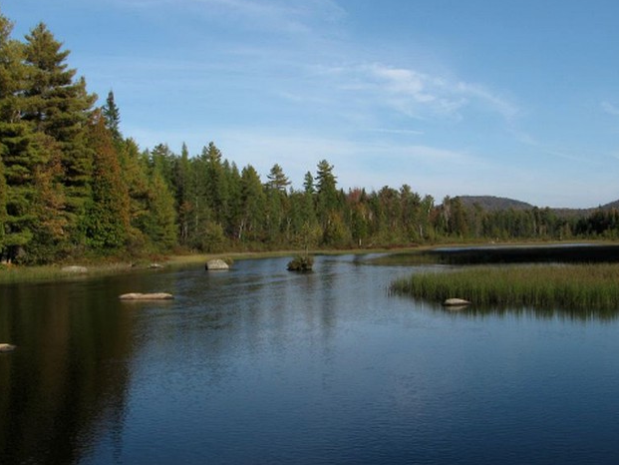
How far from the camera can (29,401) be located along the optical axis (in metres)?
15.0

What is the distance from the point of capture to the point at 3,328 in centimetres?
2519

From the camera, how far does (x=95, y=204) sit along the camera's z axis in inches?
2430

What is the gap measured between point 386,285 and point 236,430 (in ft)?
95.8

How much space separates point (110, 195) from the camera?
204ft

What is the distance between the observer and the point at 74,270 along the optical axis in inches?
2112

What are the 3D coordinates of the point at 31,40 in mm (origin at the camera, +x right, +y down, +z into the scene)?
(-26527, -18317, 59031)

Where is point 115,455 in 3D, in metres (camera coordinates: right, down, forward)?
(-3.60, 4.13, 11.47)

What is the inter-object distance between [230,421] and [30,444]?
394 centimetres

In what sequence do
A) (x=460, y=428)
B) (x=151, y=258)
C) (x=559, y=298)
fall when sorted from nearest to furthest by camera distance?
(x=460, y=428) → (x=559, y=298) → (x=151, y=258)

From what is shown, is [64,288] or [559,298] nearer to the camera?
[559,298]

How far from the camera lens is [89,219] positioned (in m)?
61.2

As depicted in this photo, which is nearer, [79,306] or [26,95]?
[79,306]

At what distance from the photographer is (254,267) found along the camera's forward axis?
65.4 meters

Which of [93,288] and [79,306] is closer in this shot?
[79,306]

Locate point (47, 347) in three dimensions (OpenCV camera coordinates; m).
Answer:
(-9.08, 3.99, 21.50)

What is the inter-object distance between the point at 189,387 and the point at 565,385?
32.3ft

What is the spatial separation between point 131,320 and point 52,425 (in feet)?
46.2

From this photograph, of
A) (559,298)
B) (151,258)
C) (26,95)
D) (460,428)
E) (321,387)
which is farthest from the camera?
(151,258)

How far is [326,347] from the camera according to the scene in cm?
2125

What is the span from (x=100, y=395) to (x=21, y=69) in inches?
1833

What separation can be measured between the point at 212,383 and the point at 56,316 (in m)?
14.6

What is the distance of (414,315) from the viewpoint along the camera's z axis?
28.1m
